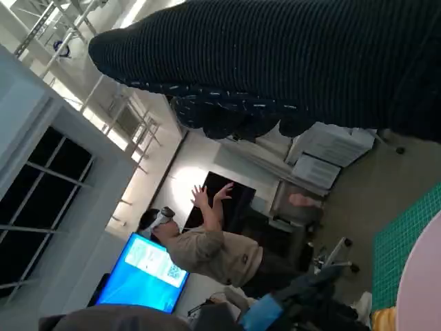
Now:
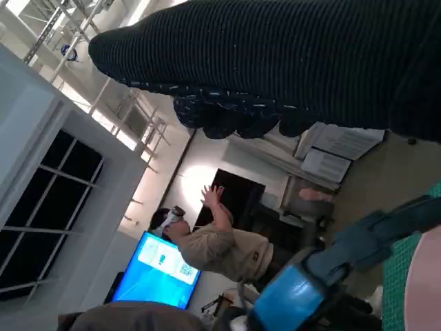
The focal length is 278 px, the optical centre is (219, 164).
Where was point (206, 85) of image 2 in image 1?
on the gripper
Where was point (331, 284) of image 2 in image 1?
moved
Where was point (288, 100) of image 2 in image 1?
on the gripper
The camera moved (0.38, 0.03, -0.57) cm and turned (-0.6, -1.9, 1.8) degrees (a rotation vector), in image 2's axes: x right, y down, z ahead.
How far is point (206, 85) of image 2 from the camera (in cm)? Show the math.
Match in image 1: it moves with the camera, so can't triangulate
Depth by eye: about 8.5 cm
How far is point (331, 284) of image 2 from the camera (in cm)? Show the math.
Match in image 1: it moved, so can't triangulate
Depth by eye: about 17.2 cm
